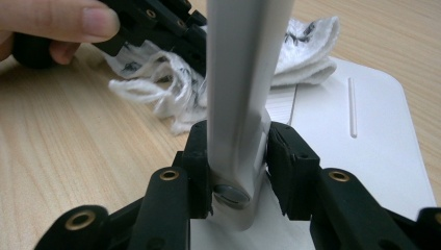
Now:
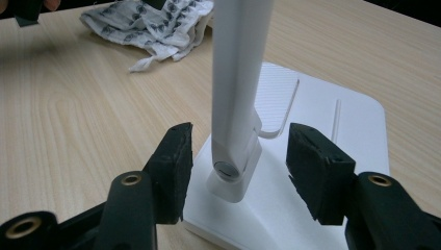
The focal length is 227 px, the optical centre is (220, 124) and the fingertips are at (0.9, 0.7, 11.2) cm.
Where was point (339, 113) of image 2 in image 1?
[354, 95]
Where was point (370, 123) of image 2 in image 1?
[392, 105]
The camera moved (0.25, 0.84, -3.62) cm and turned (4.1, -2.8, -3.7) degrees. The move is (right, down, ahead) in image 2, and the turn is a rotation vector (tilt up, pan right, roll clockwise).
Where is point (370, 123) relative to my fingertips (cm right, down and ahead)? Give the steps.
Match in image 1: (392, 105)
Lens distortion: small
With the camera's turn undone = (392, 105) rotated by (-4.1, 2.8, 3.7) degrees = (410, 133)
Disparity in x = 410 - 370 = 40 px
Pixels from centre = 410 - 220 = 190 px
Depth = (focal length * move right - pixels from centre * move ahead) / disparity = (227 * 0.25 - 190 * (-3.62)) / 40 = (56.75 - (-687.8)) / 40 = 744.55 / 40 = 18.6 cm
Right of the camera ~ 12.5 cm
Down from the camera ~ -0.1 cm
From the fingertips = (right, down, depth) - fingertips = (12.5, -0.1, 18.6) - (0.9, 0.7, 11.2) = (11.6, -0.8, 7.4) cm
Between the fingers? no
